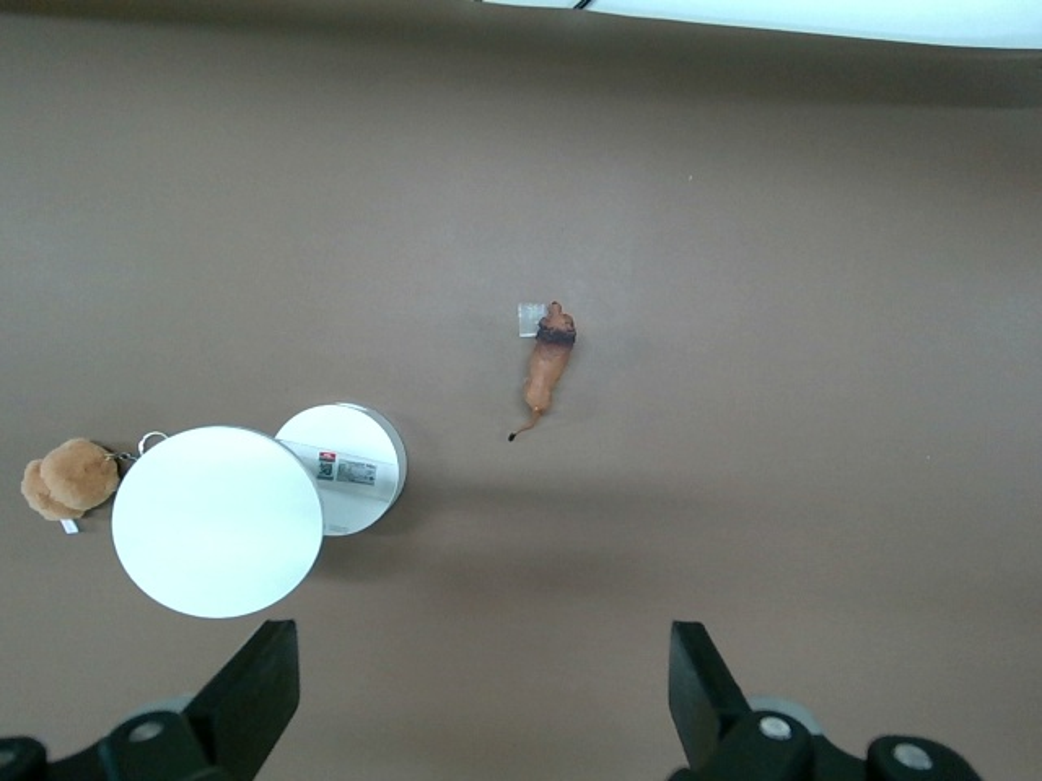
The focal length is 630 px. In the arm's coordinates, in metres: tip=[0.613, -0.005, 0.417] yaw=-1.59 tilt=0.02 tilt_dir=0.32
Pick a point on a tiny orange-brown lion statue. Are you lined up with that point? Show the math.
Tiny orange-brown lion statue: pixel (556, 340)
Spot straight below the gripper: (518, 431)
Gap right in the picture ≈ 0.033 m
Gap up in the picture ≈ 0.082 m
Picture right, in the arm's axes = (cos(yaw), sin(yaw)) = (cos(-1.59), sin(-1.59)) = (-0.019, -1.000)
Picture up, in the arm's axes = (-sin(yaw), cos(yaw)) = (1.000, -0.019)
Move = gap right × picture right + gap up × picture up = 0.033 × (-0.019, -1.000) + 0.082 × (1.000, -0.019) = (0.081, -0.035) m
New position = tip + move = (0.613, -0.005) + (0.081, -0.035) = (0.694, -0.040) m
Distance to move = √(0.081² + (-0.035)²) = 0.088 m
Lined up (within 0.02 m)? 0.088 ≥ 0.02, so no
